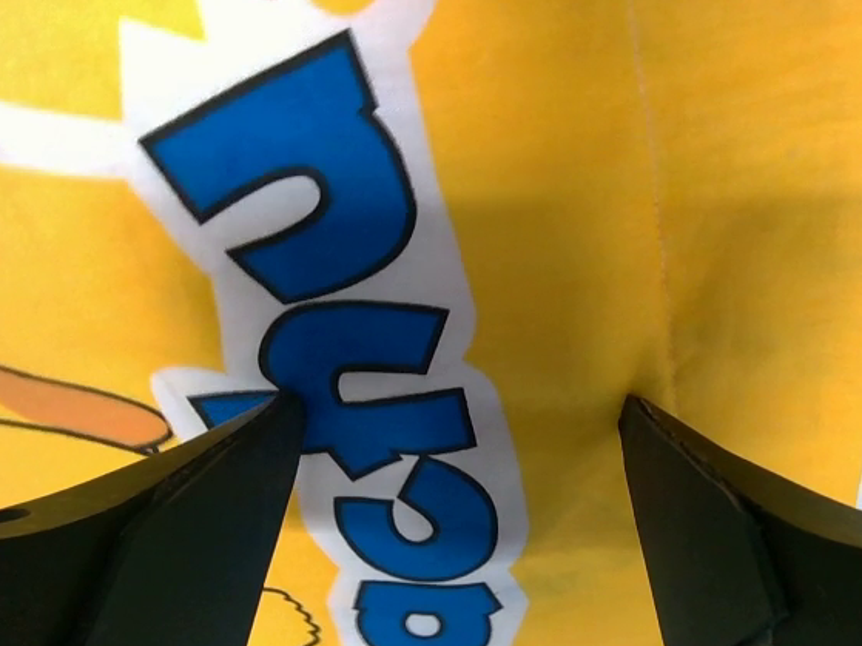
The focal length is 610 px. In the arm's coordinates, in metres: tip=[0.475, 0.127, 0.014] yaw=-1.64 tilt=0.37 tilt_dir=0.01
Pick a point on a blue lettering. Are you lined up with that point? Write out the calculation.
Blue lettering: at (347, 336)
Where the gripper would land: (460, 412)
Offset right in the image ≈ -0.025 m
Offset up in the image ≈ 0.023 m
Image right, in the arm's axes = (cos(yaw), sin(yaw)) = (cos(-1.64), sin(-1.64)) = (-0.069, -0.998)
Image up, in the arm's axes = (-sin(yaw), cos(yaw)) = (0.998, -0.069)
Move = offset right × image right + offset up × image up = -0.025 × (-0.069, -0.998) + 0.023 × (0.998, -0.069) = (0.025, 0.023) m
Goal = tip + move = (0.475, 0.127) + (0.025, 0.023) = (0.500, 0.150) m
Distance to move = √(0.025² + 0.023²) = 0.034 m
Lined up (within 0.02 m)? 0.034 ≥ 0.02, so no
